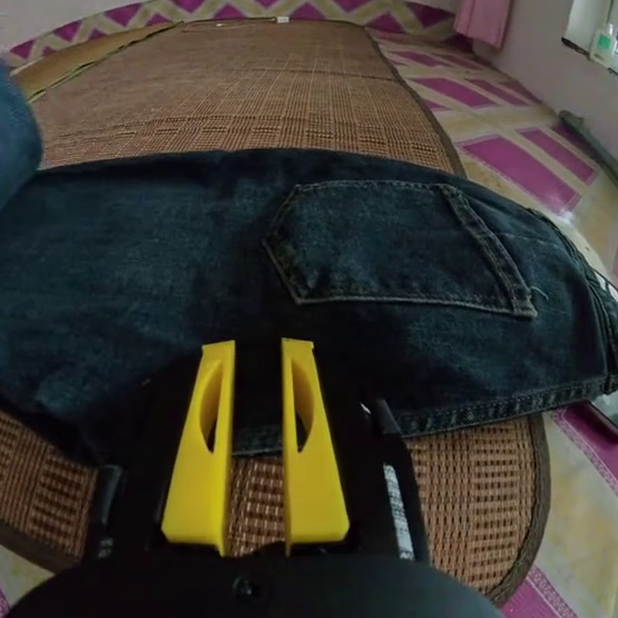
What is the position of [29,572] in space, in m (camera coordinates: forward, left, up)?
(0.110, 0.193, -0.183)

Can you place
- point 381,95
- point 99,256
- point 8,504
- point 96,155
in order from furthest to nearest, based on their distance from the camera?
point 381,95
point 96,155
point 99,256
point 8,504

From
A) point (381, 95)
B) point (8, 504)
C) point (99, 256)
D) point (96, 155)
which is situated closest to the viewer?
point (8, 504)

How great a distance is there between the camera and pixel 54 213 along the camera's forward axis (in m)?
0.274

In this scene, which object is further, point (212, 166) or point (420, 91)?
point (420, 91)

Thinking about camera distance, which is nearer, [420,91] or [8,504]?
[8,504]

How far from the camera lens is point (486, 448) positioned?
7.55 inches

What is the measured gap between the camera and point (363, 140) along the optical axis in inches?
17.14

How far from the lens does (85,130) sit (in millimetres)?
445

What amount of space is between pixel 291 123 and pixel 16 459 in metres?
0.540

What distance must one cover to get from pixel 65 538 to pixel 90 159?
48.3 centimetres

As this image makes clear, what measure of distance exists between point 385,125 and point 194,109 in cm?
33.0

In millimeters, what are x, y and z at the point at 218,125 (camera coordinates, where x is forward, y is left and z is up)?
(439, 131, 291)

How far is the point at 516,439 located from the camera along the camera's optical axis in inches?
7.78

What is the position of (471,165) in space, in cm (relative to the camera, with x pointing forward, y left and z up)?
(45.0, -26.3, 23.1)

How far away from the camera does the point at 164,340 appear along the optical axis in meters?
0.197

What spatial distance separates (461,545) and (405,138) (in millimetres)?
521

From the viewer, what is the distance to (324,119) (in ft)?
1.549

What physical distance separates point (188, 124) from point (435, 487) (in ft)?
1.843

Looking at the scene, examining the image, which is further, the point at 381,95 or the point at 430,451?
the point at 381,95

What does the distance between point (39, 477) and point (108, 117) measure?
2.068 ft

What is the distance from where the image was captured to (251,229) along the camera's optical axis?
26.4cm

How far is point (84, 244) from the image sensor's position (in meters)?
0.246
